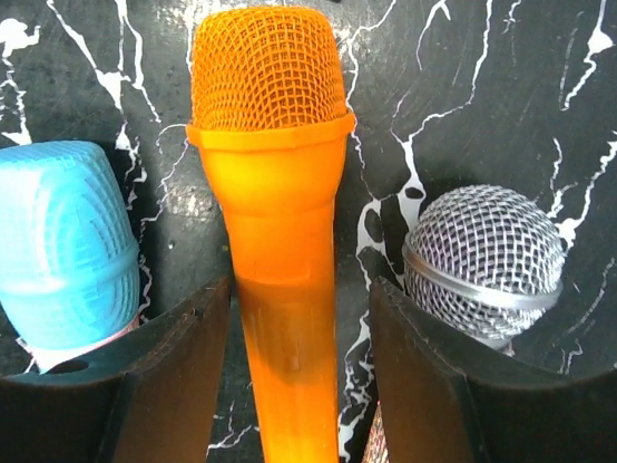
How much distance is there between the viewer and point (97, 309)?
134 millimetres

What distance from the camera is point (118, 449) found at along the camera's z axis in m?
0.061

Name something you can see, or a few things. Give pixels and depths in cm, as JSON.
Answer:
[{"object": "orange microphone", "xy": [278, 182], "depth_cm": 11.8}]

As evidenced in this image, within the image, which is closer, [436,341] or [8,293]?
[436,341]

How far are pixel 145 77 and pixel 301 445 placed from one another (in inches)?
5.71

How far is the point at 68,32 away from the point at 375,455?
20.2 centimetres

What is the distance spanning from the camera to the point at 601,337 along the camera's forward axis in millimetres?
197

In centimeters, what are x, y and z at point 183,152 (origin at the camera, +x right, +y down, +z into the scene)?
(-4.6, -2.9, 15.9)

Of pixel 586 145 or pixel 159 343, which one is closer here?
pixel 159 343

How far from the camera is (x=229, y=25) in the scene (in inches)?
4.32

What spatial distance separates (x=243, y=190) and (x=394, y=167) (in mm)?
70

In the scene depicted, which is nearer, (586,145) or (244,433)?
(586,145)

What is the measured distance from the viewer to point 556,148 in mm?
167

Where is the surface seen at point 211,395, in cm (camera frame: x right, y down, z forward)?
(-2.7, 4.5, 12.0)

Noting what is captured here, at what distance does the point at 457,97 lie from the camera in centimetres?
15.8

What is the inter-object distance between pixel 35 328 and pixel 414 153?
0.141 meters

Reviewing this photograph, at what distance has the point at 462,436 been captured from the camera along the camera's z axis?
6.3cm

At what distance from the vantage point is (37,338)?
0.133 metres
